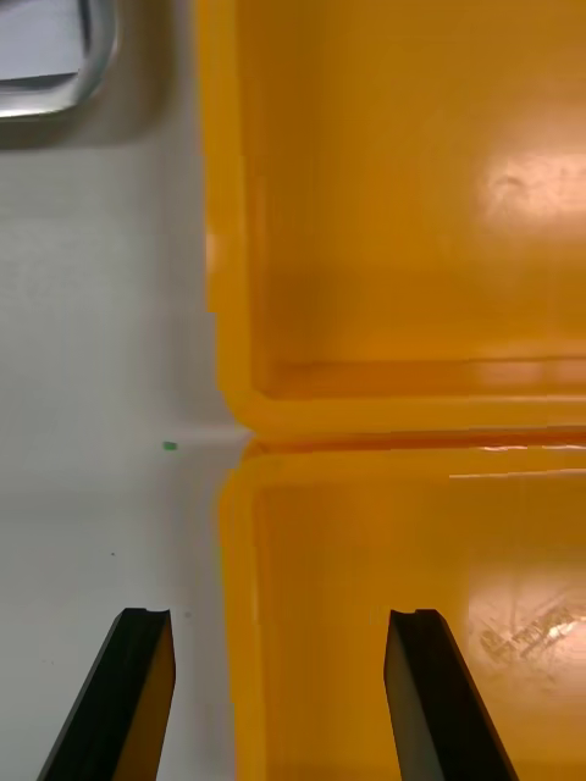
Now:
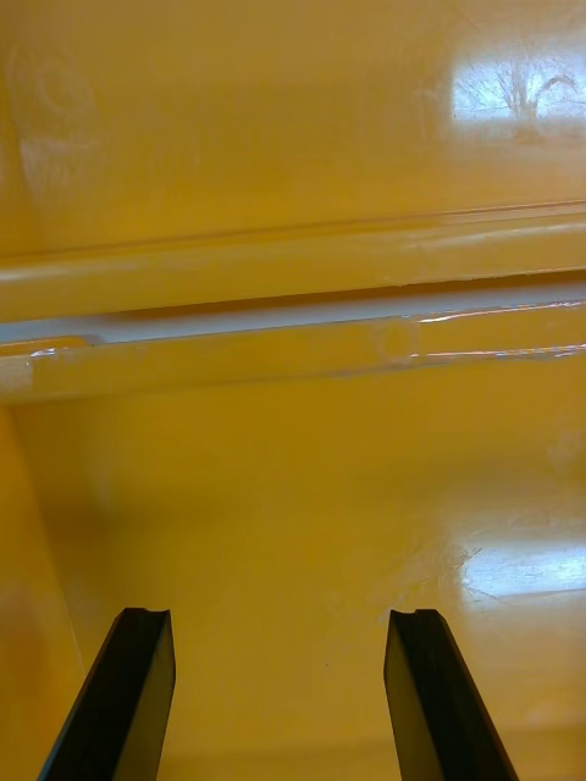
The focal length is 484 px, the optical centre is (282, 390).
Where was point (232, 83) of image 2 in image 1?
[462, 260]
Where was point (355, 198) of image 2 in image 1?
[537, 339]
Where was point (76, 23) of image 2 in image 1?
[362, 218]
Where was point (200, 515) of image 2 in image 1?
[391, 560]
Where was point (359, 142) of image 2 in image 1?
[544, 302]
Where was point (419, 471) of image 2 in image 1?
[561, 536]
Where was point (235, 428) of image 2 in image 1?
[428, 496]
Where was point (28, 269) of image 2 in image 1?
[370, 397]
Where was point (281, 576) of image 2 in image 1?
[445, 612]
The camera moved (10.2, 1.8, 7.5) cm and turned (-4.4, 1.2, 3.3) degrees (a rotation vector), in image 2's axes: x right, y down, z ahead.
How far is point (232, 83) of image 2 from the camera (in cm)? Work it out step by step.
In image 1: (462, 260)
Lens distortion: small
With the camera's turn undone = (462, 260) rotated by (4.4, -1.2, -3.3) degrees = (446, 210)
Shift in x = 446 − 232 = 214 px
Pixels from centre = 446 − 282 = 164 px
Depth = (focal length × move right − pixels from centre × move ahead) / shift = (484 × 10.2 − 164 × 7.5) / 214 = (4936.8 − 1230) / 214 = 3706.8 / 214 = 17.3 cm
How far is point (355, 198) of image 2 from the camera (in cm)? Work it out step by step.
In image 1: (537, 339)
Lens distortion: small
With the camera's turn undone = (537, 339) rotated by (4.4, -1.2, -3.3) degrees = (523, 287)
Shift in x = 523 − 355 = 168 px
Pixels from centre = 523 − 282 = 241 px
Depth = (focal length × move right − pixels from centre × move ahead) / shift = (484 × 10.2 − 241 × 7.5) / 168 = (4936.8 − 1807.5) / 168 = 3129.3 / 168 = 18.6 cm
